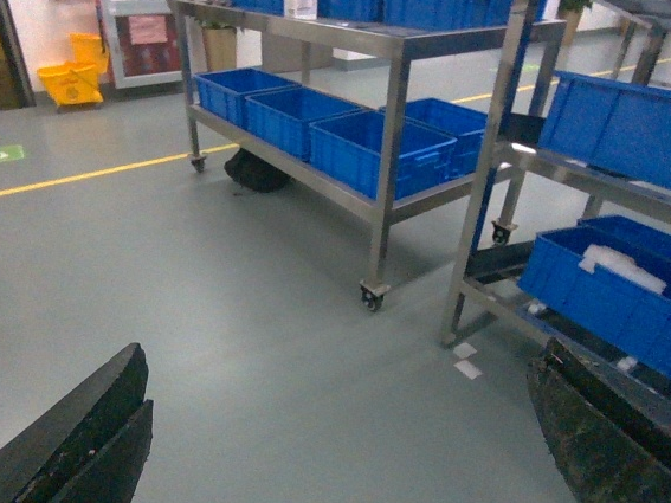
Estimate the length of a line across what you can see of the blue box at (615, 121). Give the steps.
Physical size ≈ 17.1 cm
Edges: (603, 168), (626, 84)
Size in pixels = √((626 - 603)² + (168 - 84)²) = 87 px
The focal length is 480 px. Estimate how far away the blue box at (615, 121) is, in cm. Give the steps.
Distance from the camera = focal length · physical size / size in pixels = 480 · 17.1 / 87 = 94.3 cm
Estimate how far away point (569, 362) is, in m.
0.089
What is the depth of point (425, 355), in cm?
146.9
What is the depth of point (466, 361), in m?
1.450
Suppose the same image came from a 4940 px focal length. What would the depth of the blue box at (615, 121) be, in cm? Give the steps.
Distance from the camera = focal length · physical size / size in pixels = 4940 · 17.1 / 87 = 971.0 cm
